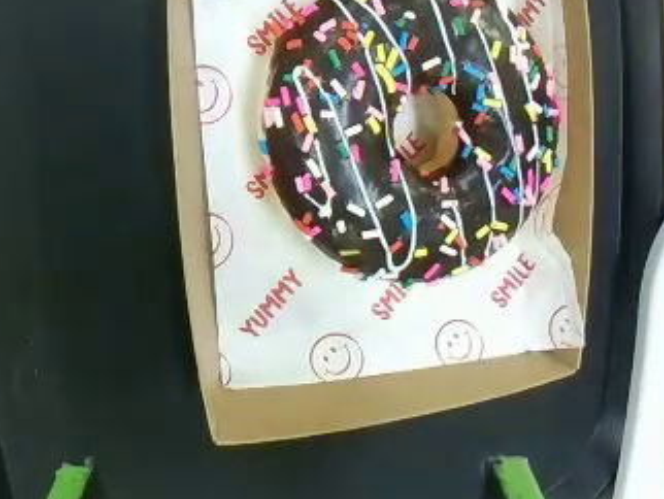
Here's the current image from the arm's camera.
between the surface at [81, 269] and the surface at [625, 444] which is further from camera
Answer:
surface at [625, 444]
Which is the closer of the two, the surface at [330, 188] or the surface at [417, 341]?
Answer:
surface at [330, 188]
please estimate depth for the surface at [246, 23]
(Unit: millimetres) No need to be exact.
Answer:
212
Guess how far the surface at [407, 227] is from the lens. (Unit: millimetres) No need to be exact.
Answer:
207
What distance separates the surface at [401, 25] from the camera? (Unit: millimetres) No need to be exact.
Answer:
195
How far do you reckon the surface at [81, 269] is from the surface at [625, 444]? (Unit: millimetres) No need to be exact.
Answer:
225
